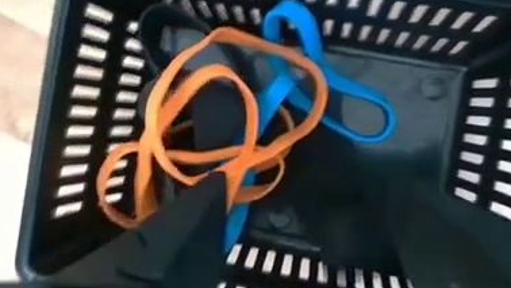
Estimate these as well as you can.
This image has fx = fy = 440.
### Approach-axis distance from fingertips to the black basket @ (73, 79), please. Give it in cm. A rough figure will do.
4 cm

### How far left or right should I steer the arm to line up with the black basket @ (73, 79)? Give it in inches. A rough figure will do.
3 in to the left

